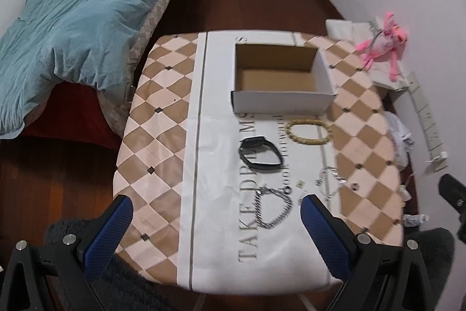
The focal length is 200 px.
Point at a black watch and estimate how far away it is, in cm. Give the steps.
Location: (254, 142)
Endpoints: (238, 153), (280, 153)
Size in pixels = 280 - 238 = 42 px
Physical size ~ 7.2 cm
Distance = focal length * physical size / size in pixels = 200 * 7.2 / 42 = 34.3 cm
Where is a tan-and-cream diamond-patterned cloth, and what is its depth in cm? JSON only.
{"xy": [150, 162], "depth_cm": 35.7}
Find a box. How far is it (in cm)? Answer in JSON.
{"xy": [276, 78], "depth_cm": 40.3}
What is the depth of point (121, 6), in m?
0.421
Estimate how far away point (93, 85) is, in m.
0.401
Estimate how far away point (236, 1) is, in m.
1.310
